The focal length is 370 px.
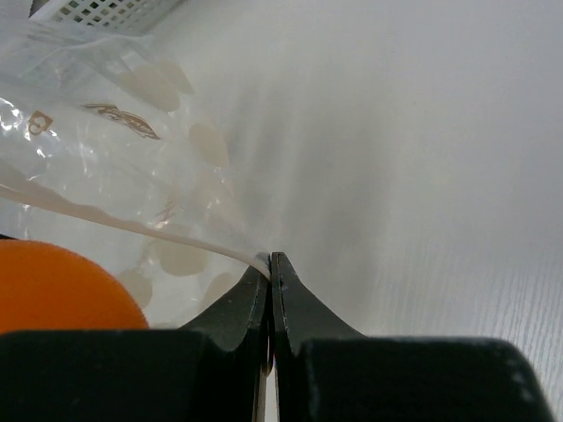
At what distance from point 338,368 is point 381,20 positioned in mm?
337

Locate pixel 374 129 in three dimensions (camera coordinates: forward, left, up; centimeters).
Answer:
(29.4, -7.4, 6.5)

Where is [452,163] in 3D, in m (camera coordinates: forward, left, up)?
(0.268, -0.125, 0.034)

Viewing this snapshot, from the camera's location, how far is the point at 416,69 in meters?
0.290

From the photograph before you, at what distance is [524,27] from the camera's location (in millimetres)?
266

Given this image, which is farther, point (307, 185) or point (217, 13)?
point (217, 13)

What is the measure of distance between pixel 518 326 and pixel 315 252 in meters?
0.144

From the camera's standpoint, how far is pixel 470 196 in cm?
26.0

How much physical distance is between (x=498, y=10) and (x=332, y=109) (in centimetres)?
14.2

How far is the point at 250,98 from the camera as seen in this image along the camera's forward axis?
1.126 ft

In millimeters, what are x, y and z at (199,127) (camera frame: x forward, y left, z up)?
(339, 75, 76)

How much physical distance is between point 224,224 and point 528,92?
24.8 centimetres

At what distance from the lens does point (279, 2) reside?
1.151 ft

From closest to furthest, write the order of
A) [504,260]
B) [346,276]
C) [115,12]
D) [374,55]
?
1. [504,260]
2. [346,276]
3. [374,55]
4. [115,12]

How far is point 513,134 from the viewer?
25.7 cm

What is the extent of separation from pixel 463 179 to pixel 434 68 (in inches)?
3.62

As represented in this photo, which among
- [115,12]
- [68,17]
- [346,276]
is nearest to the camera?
[346,276]

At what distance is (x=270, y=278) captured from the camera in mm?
117

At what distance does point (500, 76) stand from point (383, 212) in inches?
5.08

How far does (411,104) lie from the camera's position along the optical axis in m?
0.287

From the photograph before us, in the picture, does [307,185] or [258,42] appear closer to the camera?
[307,185]

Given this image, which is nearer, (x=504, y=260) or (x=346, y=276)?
(x=504, y=260)

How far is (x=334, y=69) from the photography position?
1.039ft
